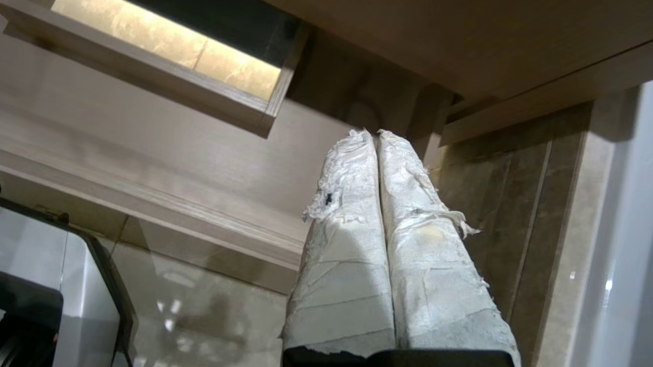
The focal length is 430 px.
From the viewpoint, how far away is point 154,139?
0.673 metres

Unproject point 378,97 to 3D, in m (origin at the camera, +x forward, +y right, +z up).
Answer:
(0.802, 0.099, 0.163)

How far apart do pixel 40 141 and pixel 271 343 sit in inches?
22.13

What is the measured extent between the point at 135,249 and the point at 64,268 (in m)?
0.147

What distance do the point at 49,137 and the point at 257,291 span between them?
0.464 metres

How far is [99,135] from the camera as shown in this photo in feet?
2.159

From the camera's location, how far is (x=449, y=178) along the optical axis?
2.772 feet

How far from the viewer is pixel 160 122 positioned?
67.8 centimetres

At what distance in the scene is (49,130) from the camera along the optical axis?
0.638m

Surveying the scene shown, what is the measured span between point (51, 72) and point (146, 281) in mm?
401

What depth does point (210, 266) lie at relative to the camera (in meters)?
0.847

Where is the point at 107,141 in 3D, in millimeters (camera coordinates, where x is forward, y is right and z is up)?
(662, -337, 66)

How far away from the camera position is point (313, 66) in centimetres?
76.9

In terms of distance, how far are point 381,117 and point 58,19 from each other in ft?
1.704

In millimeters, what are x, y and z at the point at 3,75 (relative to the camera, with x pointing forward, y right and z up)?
(622, -469, 157)

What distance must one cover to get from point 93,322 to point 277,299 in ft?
1.118

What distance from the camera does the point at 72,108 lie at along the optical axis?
0.647m

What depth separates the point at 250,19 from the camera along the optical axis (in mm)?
714

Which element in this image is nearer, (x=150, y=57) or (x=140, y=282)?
(x=150, y=57)

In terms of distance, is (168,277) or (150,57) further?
(168,277)
